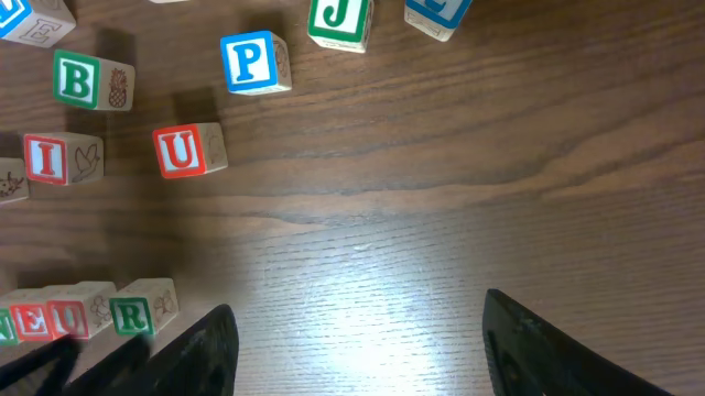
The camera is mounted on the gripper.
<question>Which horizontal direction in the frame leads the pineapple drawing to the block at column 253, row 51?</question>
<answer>right</answer>
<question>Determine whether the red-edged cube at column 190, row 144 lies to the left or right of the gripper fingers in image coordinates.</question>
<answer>left</answer>
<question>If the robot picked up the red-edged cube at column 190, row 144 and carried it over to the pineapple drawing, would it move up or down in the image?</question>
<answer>up</answer>
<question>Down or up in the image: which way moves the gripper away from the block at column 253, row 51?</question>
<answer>down</answer>
